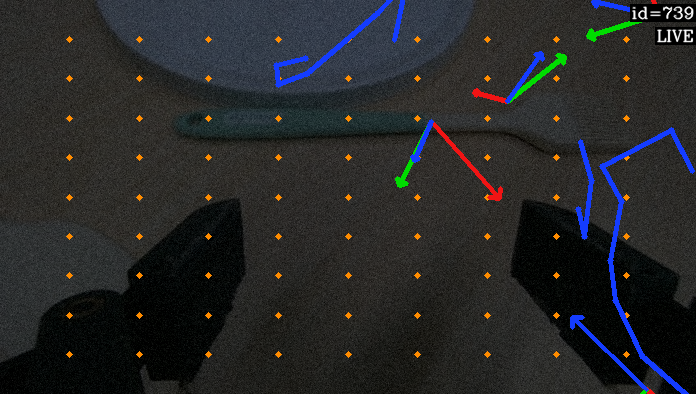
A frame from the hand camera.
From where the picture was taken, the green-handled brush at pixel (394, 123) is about 0.16 meters away.
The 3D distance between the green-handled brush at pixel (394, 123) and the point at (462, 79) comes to 0.05 meters.
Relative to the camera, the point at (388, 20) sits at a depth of 0.19 meters.
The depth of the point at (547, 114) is 0.16 meters.
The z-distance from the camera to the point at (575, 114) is 0.16 meters.
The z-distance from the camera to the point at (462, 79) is 0.18 meters.
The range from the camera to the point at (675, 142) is 0.17 meters.
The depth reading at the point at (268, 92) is 0.15 meters.
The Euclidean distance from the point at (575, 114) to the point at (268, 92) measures 0.14 meters.
